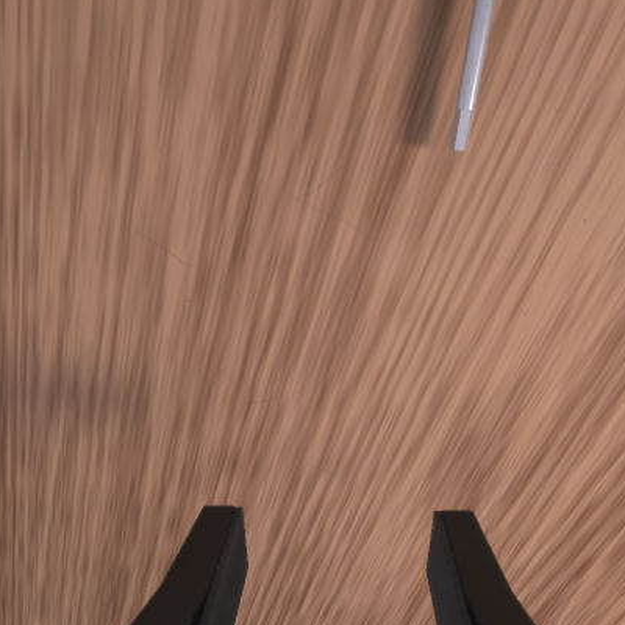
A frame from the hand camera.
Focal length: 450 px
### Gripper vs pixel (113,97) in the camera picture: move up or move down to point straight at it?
Up

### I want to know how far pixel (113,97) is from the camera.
~13.5 cm

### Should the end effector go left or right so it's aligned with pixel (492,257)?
Right

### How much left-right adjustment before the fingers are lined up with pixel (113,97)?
6.8 cm to the left

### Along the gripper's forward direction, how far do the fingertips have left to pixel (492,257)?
~7.2 cm

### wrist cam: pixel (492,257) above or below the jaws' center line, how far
5.3 cm up

